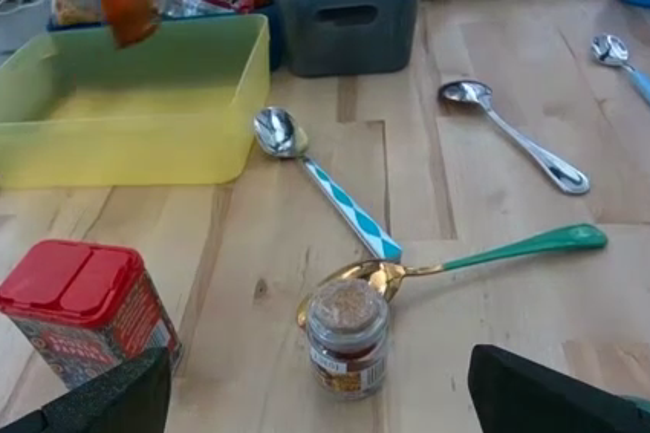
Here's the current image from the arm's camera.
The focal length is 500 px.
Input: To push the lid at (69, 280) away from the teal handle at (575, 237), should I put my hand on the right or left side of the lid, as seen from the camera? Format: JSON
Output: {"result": "right"}
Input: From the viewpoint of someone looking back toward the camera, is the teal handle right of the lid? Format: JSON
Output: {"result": "no"}
